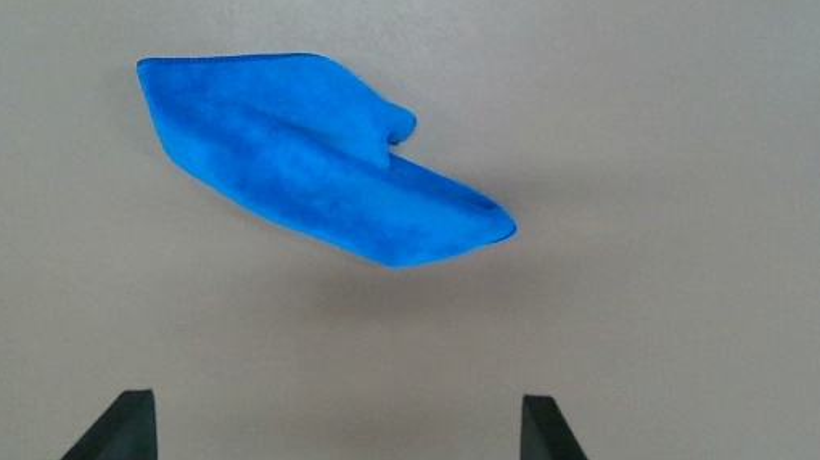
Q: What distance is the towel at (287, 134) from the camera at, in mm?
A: Around 521 millimetres.
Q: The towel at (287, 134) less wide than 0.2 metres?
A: Yes.
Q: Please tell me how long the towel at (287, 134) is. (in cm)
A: Around 30.5 centimetres.
